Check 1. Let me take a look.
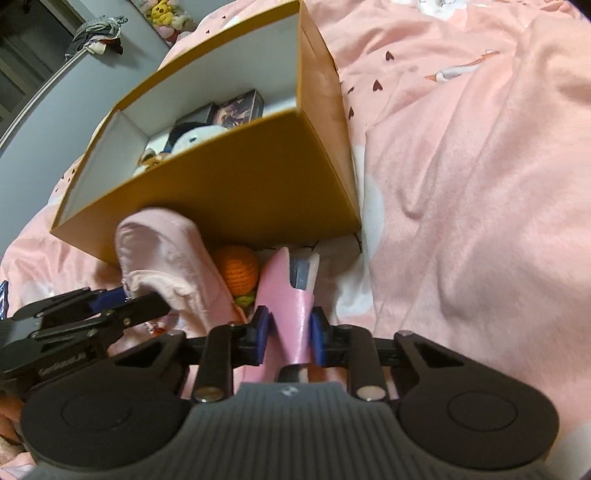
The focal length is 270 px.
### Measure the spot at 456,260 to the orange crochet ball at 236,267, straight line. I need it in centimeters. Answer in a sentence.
distance from the spot at 456,260 to the orange crochet ball at 236,267 is roughly 14.9 centimetres

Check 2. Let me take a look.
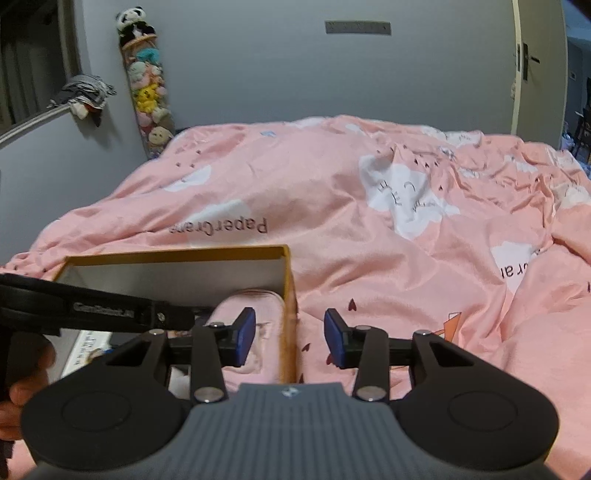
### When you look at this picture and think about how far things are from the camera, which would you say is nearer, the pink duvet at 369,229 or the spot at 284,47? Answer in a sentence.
Between the pink duvet at 369,229 and the spot at 284,47, the one closer to the camera is the pink duvet at 369,229.

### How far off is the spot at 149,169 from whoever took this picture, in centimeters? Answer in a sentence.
In camera coordinates, the spot at 149,169 has a depth of 65.4 centimetres.

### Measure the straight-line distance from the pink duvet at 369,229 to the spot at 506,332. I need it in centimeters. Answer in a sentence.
Taking depth into account, the pink duvet at 369,229 and the spot at 506,332 are 24.3 centimetres apart.

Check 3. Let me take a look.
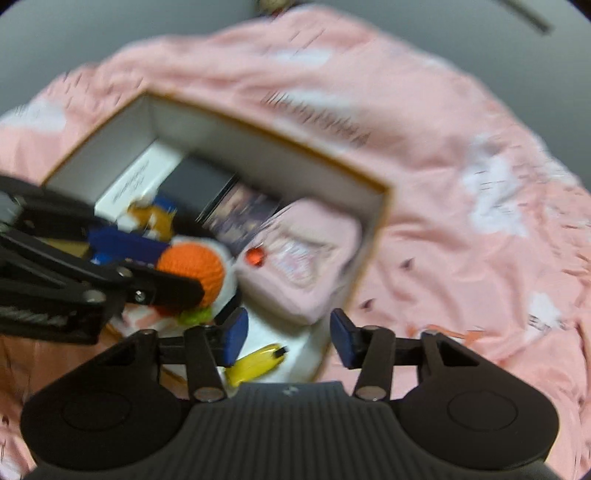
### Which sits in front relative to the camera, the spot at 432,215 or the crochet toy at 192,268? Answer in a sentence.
Between the spot at 432,215 and the crochet toy at 192,268, the one that comes first in depth is the crochet toy at 192,268.

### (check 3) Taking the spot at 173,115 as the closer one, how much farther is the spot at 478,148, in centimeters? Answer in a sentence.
The range offset of the spot at 478,148 beyond the spot at 173,115 is 7.9 centimetres.

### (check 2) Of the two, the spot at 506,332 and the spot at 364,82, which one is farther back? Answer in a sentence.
Of the spot at 506,332 and the spot at 364,82, the more remote from the camera is the spot at 364,82.

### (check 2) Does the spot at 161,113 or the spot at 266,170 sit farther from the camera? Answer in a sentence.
Depth comparison of the spot at 161,113 and the spot at 266,170: the farther is the spot at 161,113.

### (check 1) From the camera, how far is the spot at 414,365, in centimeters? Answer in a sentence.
The distance from the camera to the spot at 414,365 is 6.7 centimetres.

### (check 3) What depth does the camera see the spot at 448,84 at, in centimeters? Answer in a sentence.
The spot at 448,84 sits 38.7 centimetres from the camera.

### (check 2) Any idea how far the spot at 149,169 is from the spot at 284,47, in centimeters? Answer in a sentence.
The 3D distance between the spot at 149,169 and the spot at 284,47 comes to 141.9 centimetres.

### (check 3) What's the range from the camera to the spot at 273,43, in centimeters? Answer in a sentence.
Looking through the camera, the spot at 273,43 is about 50.0 centimetres away.

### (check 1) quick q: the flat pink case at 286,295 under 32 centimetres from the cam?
Yes

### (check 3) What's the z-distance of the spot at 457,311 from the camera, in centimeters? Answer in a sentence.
The distance from the camera to the spot at 457,311 is 27.8 centimetres.

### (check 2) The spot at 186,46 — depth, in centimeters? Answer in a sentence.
Relative to the camera, the spot at 186,46 sits at a depth of 147.0 centimetres.

